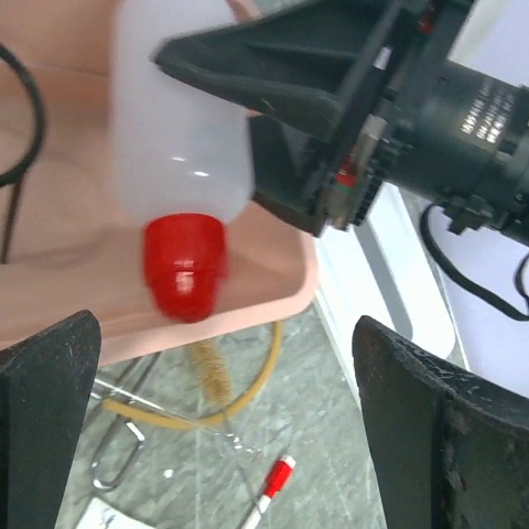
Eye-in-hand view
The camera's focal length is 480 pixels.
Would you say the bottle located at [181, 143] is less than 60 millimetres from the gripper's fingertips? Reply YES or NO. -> NO.
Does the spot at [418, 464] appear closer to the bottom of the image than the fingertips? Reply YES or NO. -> YES.
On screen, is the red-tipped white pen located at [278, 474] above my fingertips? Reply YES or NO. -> NO.
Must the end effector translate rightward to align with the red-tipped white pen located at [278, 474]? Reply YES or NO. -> YES.
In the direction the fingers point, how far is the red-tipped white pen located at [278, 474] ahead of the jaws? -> 45 millimetres.
